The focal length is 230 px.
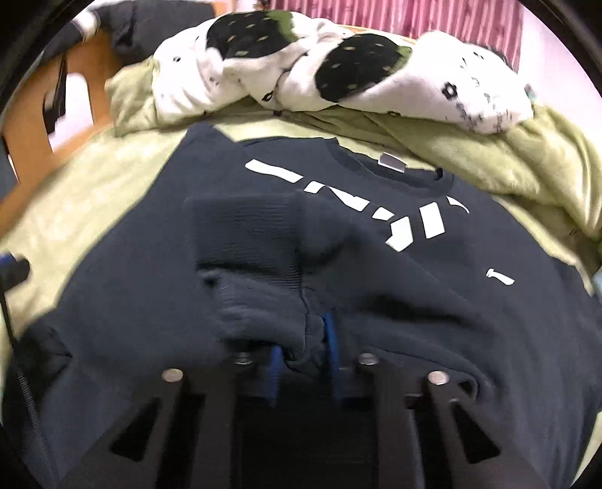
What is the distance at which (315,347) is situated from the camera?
10.7 cm

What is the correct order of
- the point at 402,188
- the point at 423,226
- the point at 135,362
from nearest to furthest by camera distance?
the point at 135,362 < the point at 423,226 < the point at 402,188

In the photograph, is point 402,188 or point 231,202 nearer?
point 231,202

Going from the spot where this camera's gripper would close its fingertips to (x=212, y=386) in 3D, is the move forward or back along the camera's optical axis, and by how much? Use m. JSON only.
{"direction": "back", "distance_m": 0.066}

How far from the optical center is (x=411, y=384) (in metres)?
0.07

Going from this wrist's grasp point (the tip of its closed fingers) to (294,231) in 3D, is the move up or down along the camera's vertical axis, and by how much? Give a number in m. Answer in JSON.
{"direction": "up", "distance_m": 0.050}

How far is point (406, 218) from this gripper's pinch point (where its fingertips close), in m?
0.13

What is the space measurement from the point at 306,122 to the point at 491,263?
1.190ft

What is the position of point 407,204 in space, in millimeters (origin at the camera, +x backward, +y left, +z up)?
(-209, -100, 50)

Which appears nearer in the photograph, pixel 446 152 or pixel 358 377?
pixel 358 377

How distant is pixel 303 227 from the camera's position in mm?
125

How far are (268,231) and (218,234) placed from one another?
0.03 m

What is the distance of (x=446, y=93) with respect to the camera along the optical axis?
21.0 cm

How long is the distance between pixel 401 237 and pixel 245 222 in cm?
12.0

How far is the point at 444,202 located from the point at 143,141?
1.636 feet

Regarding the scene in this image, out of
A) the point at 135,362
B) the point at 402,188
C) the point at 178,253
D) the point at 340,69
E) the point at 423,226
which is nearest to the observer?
the point at 135,362

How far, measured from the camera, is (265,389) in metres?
0.07

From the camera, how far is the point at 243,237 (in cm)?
12.5

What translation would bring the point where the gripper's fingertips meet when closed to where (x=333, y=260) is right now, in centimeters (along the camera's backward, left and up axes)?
(-0.3, -1.5, 3.4)

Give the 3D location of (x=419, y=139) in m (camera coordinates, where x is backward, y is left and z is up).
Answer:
(-0.292, -0.174, 0.178)

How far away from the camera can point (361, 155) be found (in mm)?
274

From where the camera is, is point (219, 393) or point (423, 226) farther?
point (423, 226)

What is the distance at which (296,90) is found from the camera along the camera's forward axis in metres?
0.31

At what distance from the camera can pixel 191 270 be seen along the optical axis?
0.14 m

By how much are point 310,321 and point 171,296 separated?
3.36 inches

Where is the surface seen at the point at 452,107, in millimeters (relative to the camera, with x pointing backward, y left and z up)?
(-224, -204, 207)

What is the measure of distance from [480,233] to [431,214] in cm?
6.9
